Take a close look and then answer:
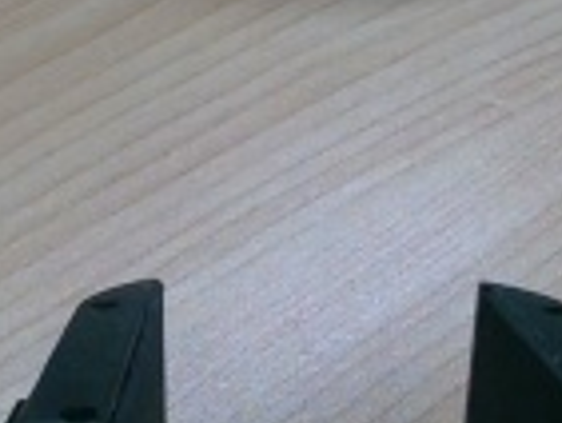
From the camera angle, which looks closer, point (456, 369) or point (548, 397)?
point (548, 397)

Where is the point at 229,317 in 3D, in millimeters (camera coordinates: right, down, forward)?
(-9, 19, 150)

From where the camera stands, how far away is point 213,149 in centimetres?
17.4

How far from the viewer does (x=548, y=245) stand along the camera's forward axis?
0.165 metres

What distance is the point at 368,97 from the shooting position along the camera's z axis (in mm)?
186

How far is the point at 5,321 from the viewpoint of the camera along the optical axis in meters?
0.146

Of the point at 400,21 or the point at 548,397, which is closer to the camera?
the point at 548,397

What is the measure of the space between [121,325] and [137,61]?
108 millimetres

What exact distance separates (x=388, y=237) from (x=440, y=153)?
25 millimetres

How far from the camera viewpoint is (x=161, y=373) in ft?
0.330

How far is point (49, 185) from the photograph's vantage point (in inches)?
6.52

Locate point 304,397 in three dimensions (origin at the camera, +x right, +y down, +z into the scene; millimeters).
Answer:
(4, 31, 141)

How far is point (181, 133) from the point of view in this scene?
176mm

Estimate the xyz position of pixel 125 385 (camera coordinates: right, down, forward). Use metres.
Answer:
(-0.015, 0.016, 0.079)

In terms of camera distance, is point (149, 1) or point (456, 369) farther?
point (149, 1)

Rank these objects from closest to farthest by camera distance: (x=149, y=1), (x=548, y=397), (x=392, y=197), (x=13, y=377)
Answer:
(x=548, y=397) → (x=13, y=377) → (x=392, y=197) → (x=149, y=1)

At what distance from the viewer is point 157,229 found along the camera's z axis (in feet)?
0.527

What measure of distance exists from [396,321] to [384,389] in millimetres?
14

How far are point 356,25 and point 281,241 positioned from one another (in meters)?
0.063

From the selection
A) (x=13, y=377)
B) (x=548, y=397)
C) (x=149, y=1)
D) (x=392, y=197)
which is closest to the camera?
(x=548, y=397)

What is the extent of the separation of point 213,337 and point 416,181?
5.3 centimetres

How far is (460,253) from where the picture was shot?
0.162 meters
